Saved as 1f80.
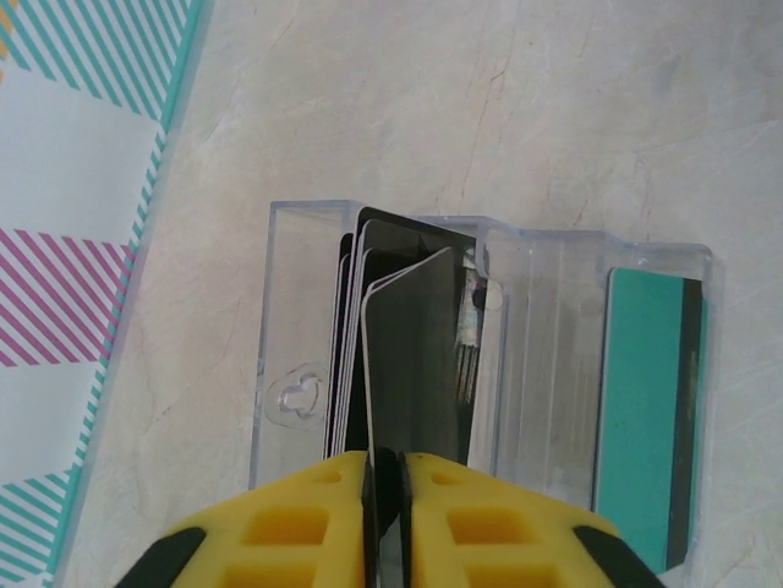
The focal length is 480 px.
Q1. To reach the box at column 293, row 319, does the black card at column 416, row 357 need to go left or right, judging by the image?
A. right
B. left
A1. B

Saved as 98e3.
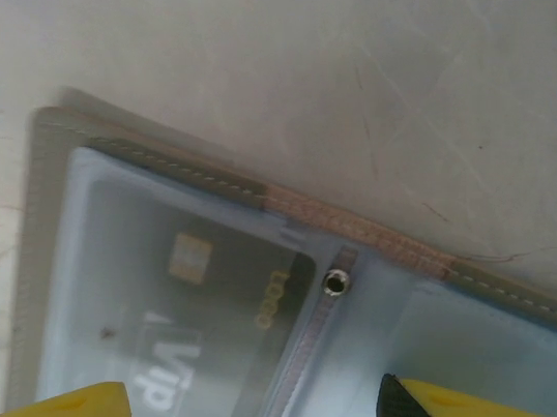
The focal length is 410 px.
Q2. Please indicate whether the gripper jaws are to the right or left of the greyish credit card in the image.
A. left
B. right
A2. B

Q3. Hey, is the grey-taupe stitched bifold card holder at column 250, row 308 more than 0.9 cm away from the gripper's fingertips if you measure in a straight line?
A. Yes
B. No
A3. A

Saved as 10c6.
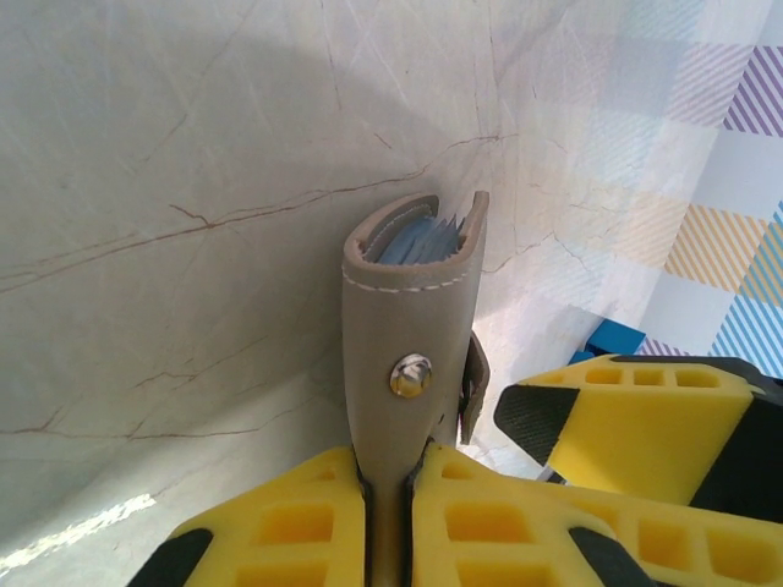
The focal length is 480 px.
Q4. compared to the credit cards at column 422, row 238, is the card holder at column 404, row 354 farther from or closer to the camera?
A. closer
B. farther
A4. A

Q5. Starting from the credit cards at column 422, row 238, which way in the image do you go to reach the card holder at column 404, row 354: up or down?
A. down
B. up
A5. A

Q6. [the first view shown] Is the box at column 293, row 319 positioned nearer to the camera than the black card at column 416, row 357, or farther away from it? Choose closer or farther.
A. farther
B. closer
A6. A

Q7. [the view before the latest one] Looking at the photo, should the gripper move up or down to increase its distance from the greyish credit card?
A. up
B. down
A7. B

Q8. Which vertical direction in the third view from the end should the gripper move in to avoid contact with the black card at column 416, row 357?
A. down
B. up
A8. A

